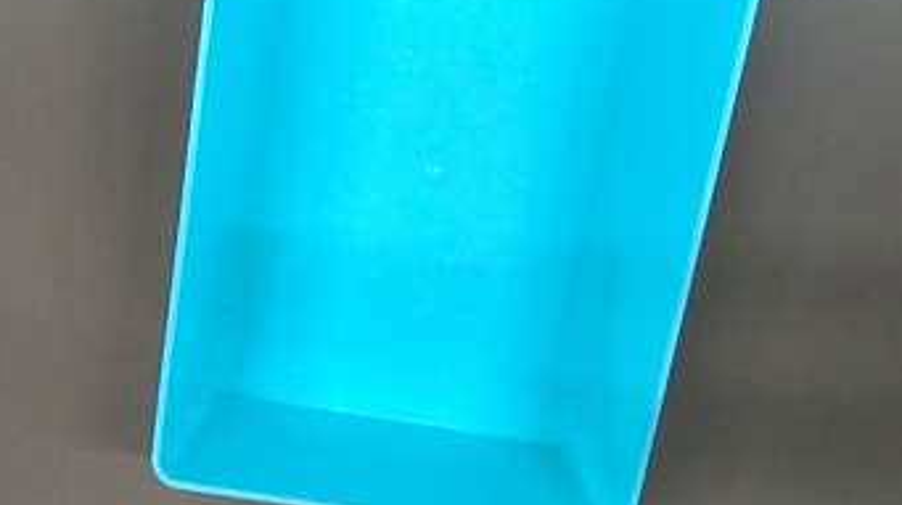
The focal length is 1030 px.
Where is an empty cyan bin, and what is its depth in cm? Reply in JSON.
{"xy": [202, 189], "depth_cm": 50.2}
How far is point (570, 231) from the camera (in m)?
0.58
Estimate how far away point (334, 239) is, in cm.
58.3
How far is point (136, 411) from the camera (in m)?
0.61
